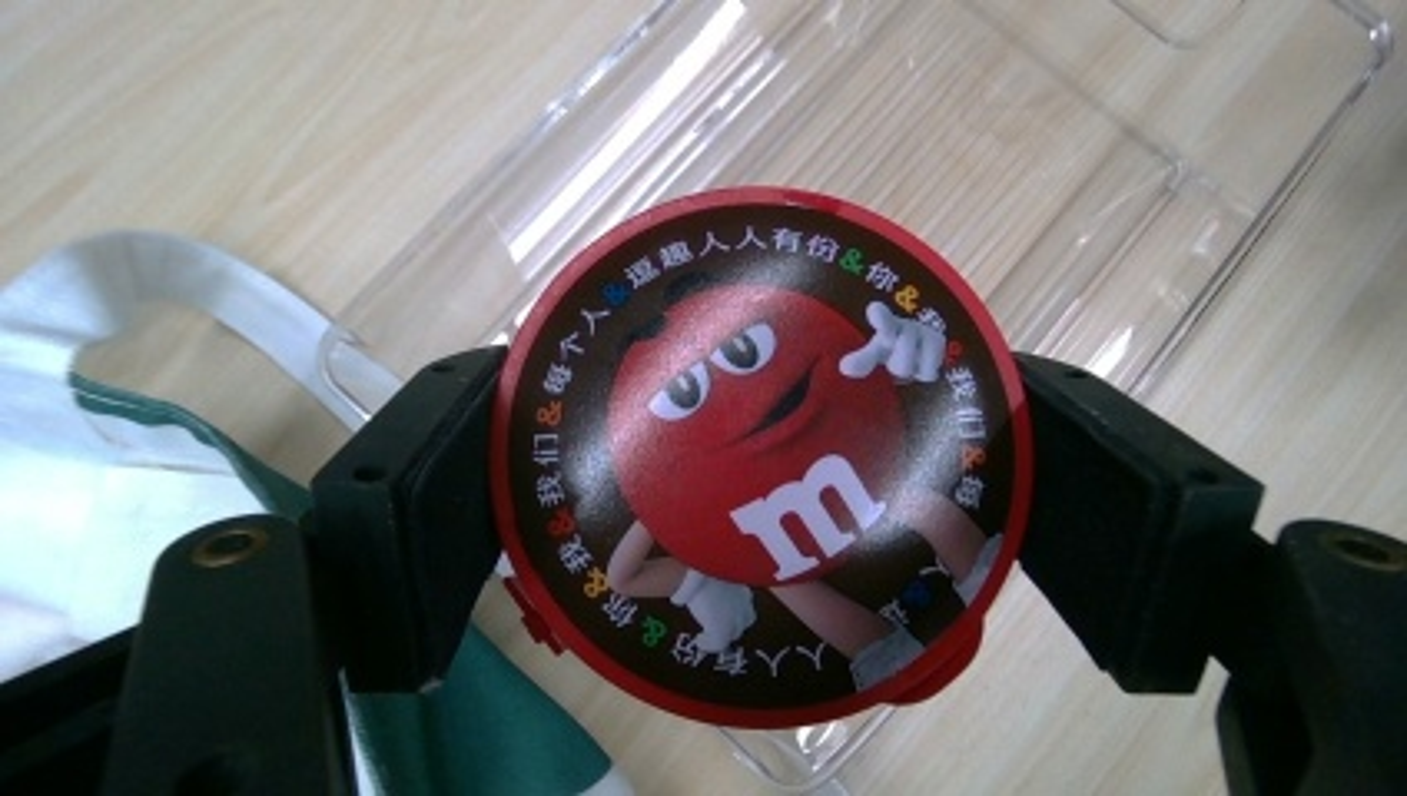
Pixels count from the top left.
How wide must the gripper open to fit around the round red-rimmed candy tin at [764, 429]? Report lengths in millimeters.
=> Close to 66 mm.
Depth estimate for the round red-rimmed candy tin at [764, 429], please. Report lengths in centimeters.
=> The depth is 8.7 cm.
